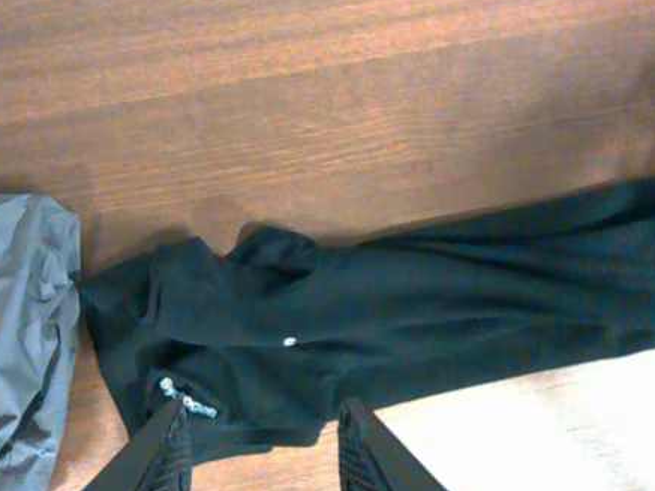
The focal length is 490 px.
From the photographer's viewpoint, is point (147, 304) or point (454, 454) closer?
point (147, 304)

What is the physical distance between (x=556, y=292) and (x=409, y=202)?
0.151 meters

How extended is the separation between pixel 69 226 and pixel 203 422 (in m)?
0.201

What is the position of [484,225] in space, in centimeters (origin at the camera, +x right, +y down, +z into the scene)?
(14.5, -1.9, 47.4)

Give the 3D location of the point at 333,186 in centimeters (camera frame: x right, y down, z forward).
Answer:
(0.4, -5.5, 46.1)

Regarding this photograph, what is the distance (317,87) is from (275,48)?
0.056m

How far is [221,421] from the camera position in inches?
14.97

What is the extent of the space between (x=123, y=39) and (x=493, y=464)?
1.712 ft

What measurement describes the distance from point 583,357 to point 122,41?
51.7cm

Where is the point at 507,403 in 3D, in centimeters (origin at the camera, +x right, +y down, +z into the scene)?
(16.2, 14.4, 46.2)

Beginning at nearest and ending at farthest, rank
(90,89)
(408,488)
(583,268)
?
(408,488), (90,89), (583,268)

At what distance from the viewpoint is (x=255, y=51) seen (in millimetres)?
465

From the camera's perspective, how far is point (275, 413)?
0.389 meters

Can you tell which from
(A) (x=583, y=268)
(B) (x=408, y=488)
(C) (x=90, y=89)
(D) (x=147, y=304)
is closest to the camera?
(B) (x=408, y=488)

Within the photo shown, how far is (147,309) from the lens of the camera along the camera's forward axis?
1.142 ft

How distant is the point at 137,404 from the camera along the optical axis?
38.3 cm

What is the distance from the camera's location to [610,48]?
0.529 metres

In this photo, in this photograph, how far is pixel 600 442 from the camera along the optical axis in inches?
18.61

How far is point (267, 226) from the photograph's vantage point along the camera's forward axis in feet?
1.434

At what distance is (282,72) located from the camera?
467mm

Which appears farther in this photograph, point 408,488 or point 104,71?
point 104,71

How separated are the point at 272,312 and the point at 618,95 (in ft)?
1.354

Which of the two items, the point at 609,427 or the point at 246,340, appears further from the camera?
the point at 609,427
